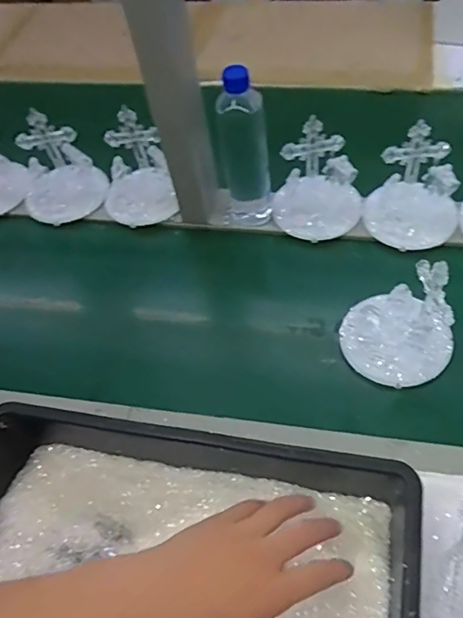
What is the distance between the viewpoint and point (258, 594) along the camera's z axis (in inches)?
12.90

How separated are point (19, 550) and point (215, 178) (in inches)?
21.09

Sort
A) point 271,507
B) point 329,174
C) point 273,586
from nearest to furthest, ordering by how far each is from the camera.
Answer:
point 273,586
point 271,507
point 329,174

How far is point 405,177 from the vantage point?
2.294ft

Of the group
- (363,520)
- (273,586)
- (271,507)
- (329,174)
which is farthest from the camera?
(329,174)

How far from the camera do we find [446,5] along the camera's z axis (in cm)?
95.0

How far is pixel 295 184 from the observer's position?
731 millimetres

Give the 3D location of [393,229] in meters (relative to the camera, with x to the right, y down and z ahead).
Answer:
(0.230, -0.111, 0.698)

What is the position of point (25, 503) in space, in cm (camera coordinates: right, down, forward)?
(-20.5, 19.5, 50.0)

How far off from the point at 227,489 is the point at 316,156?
46.9cm

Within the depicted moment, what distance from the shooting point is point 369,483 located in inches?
18.10

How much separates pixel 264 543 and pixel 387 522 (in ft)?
0.527

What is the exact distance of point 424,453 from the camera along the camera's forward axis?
1.674 ft

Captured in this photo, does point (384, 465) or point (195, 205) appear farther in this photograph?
point (195, 205)

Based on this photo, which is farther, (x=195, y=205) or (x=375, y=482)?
(x=195, y=205)

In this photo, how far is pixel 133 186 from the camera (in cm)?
82.0

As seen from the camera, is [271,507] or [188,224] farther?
[188,224]

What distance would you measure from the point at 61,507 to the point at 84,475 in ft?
0.121

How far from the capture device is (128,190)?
81.8cm

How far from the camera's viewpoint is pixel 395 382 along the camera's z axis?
0.568 meters

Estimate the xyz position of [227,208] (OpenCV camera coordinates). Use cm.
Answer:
(-0.6, -15.5, 78.7)

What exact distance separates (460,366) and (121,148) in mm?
566

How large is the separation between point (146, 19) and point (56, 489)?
1.607ft
